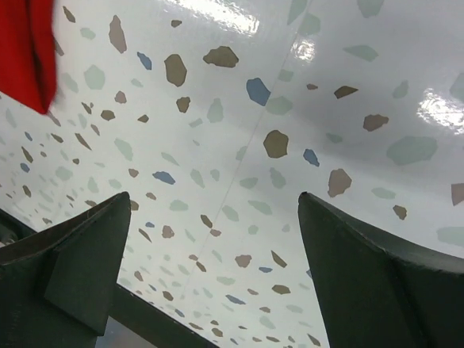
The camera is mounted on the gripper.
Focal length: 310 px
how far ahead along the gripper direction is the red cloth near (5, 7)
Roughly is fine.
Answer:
About 4 inches, forward only.
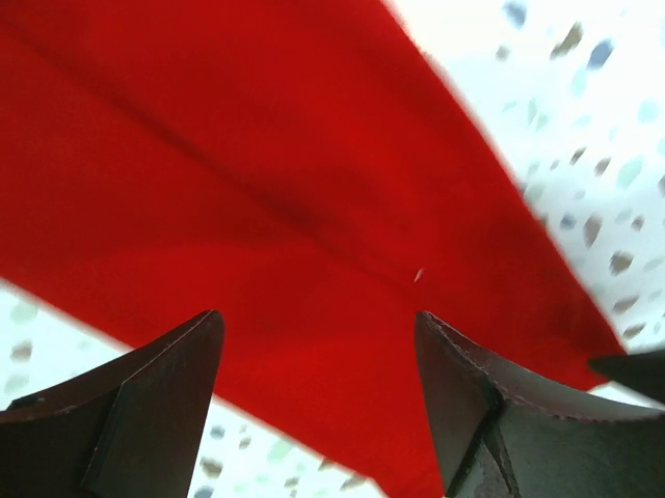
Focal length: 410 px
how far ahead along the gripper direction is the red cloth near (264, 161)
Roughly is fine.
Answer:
About 3 inches, forward only.
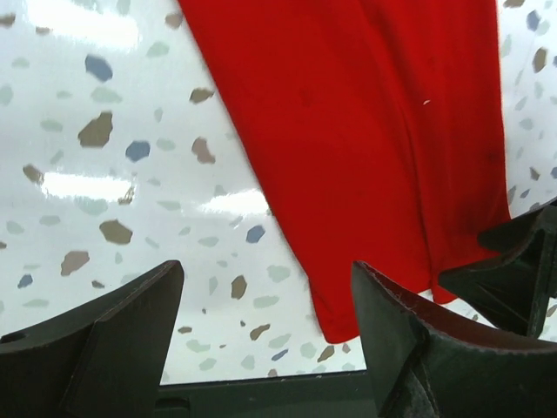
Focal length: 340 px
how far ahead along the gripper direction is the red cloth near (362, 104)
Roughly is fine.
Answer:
About 6 inches, forward only.
